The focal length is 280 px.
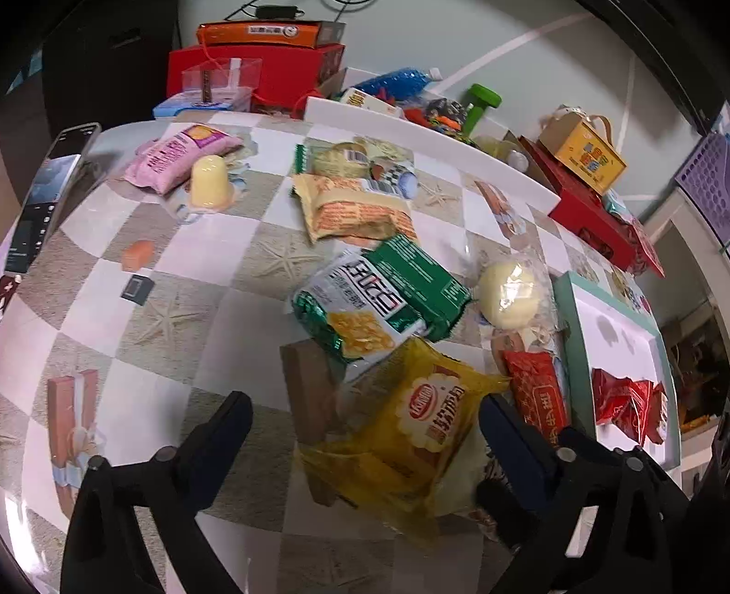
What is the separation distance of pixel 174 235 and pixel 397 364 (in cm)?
18.6

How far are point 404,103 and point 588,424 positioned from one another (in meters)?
0.58

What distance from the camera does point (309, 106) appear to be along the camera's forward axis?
11.91 inches

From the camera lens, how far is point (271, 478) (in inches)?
4.50

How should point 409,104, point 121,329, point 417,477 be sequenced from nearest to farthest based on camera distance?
point 417,477
point 121,329
point 409,104

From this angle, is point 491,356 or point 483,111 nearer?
point 491,356

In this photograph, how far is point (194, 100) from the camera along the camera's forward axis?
0.30 meters

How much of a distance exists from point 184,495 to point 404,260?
0.17 metres

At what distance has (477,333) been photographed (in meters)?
0.20

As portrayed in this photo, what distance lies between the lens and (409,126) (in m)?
0.32

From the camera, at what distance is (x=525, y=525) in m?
0.07

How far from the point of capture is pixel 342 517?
11.2cm

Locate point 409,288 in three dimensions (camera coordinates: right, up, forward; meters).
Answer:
(0.028, 0.005, 0.175)

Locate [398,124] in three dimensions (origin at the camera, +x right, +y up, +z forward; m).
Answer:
(0.043, 0.224, 0.316)

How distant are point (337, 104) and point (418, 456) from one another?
37.4 centimetres

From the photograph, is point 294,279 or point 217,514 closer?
point 217,514

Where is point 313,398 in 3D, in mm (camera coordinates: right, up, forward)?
(-28, -55, 144)

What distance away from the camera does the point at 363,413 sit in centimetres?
14.8

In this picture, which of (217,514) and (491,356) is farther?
(491,356)

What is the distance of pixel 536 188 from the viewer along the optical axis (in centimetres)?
35.5

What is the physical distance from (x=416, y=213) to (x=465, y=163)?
15.9 centimetres

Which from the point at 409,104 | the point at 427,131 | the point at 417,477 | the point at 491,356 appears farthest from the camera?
the point at 409,104

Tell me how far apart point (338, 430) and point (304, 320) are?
0.06m
